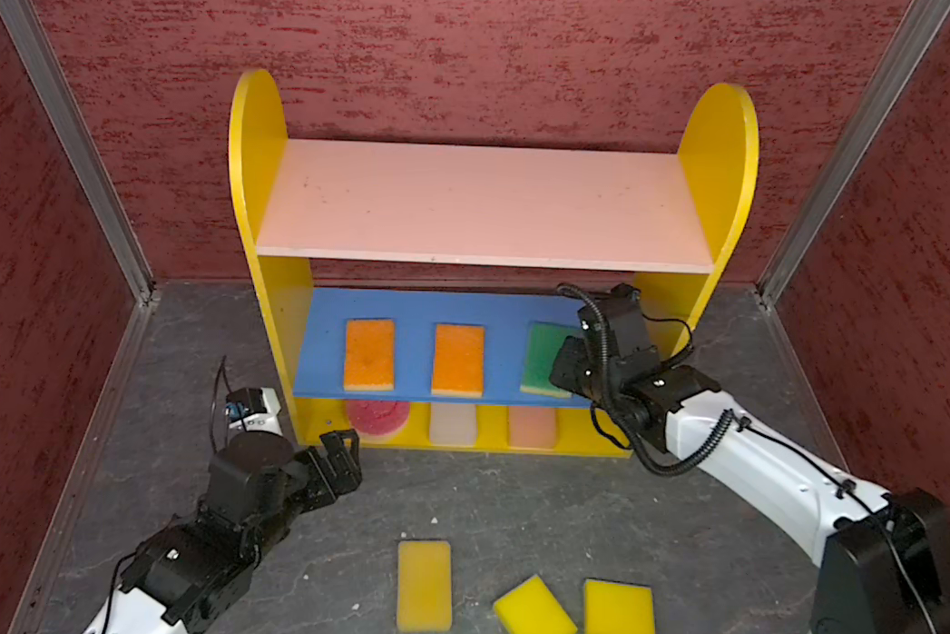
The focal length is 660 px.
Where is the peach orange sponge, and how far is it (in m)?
(528, 427), 1.001 m
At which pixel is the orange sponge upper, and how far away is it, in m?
(369, 345), 0.939 m
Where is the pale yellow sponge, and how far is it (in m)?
(424, 571), 0.879 m
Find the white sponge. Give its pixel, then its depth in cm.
(452, 424), 99.6 cm
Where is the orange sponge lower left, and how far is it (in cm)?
(456, 350), 93.7 cm
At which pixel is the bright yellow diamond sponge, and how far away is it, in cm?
(539, 622), 83.7 cm
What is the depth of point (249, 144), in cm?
64.2
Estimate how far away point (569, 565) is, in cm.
89.8
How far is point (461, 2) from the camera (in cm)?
87.0
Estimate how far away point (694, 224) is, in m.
0.745
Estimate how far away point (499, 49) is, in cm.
91.7
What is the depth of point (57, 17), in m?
0.899
